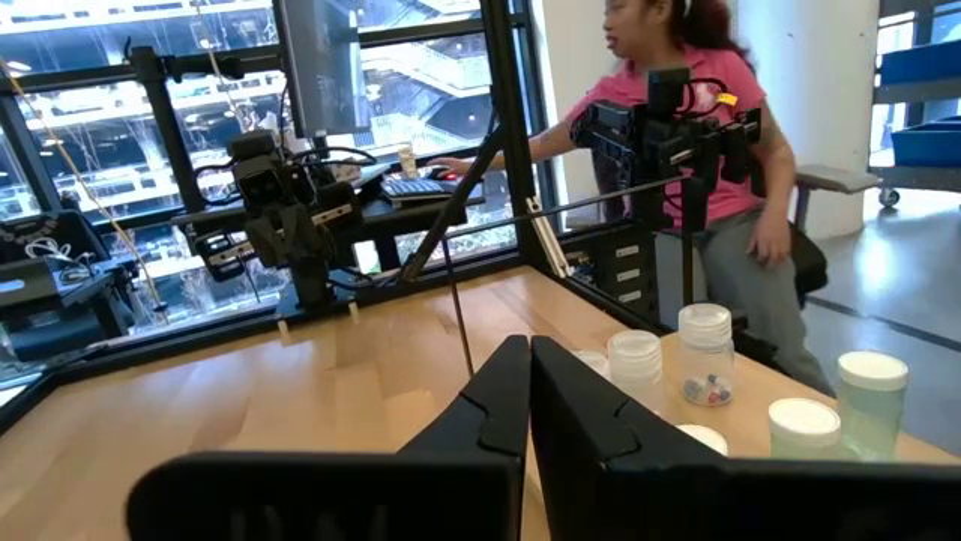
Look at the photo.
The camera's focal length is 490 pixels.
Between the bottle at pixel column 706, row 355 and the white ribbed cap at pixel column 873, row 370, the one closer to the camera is the white ribbed cap.
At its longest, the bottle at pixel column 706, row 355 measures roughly 0.07 metres.
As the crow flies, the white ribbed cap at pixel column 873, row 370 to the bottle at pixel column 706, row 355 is 0.09 metres.
